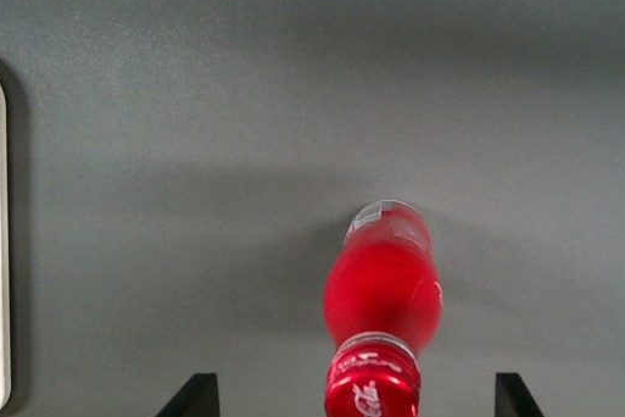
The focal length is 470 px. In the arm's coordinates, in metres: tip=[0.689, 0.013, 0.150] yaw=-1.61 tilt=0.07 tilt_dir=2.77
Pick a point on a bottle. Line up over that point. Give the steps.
Bottle: pixel (381, 293)
Where the gripper would land: (351, 382)
Error right in the picture ≈ 0.010 m
Error up in the picture ≈ 0.026 m
Picture right, in the arm's axes = (cos(yaw), sin(yaw)) = (cos(-1.61), sin(-1.61)) = (-0.039, -0.999)
Picture up, in the arm's axes = (-sin(yaw), cos(yaw)) = (0.999, -0.039)
Move = error right × picture right + error up × picture up = 0.010 × (-0.039, -0.999) + 0.026 × (0.999, -0.039) = (0.026, -0.011) m
Goal = tip + move = (0.689, 0.013) + (0.026, -0.011) = (0.715, 0.002) m
Length of the move = √(0.026² + (-0.011)²) = 0.028 m
Lined up already (within 0.02 m)? 0.028 ≥ 0.02, so no
